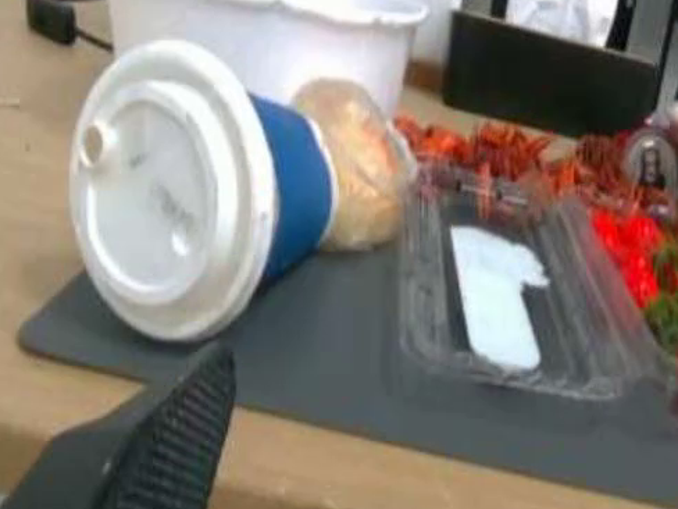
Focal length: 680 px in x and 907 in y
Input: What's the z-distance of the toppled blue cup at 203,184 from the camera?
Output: About 25.8 cm.
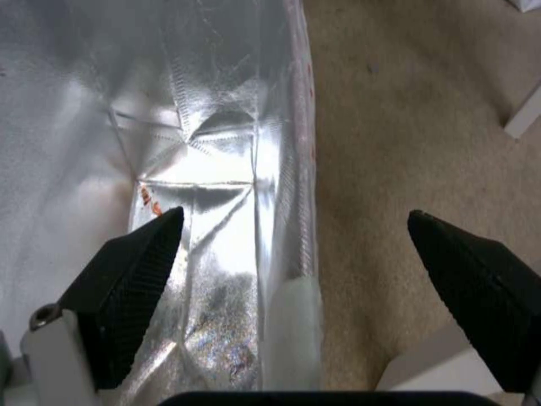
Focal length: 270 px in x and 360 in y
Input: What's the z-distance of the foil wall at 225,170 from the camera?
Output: About 42.5 cm.
